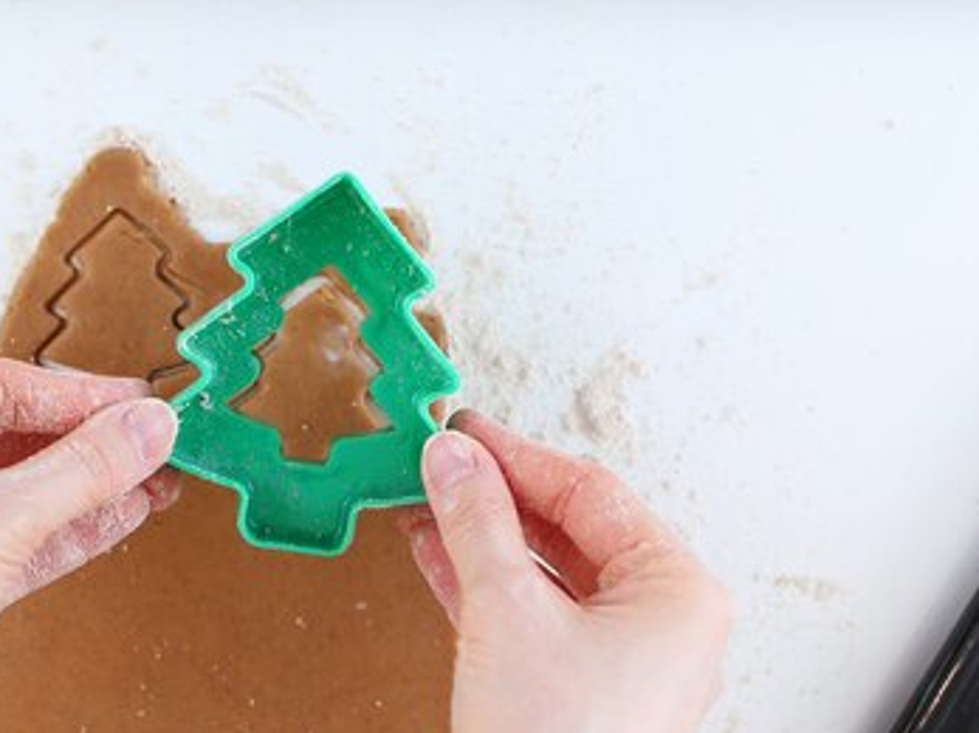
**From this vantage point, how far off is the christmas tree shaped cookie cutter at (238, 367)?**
57.9 cm

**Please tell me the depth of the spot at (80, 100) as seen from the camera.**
62.5 cm

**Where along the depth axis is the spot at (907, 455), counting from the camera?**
64.6 cm

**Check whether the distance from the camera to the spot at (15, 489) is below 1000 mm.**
Yes

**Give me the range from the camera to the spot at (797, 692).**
65.6 cm

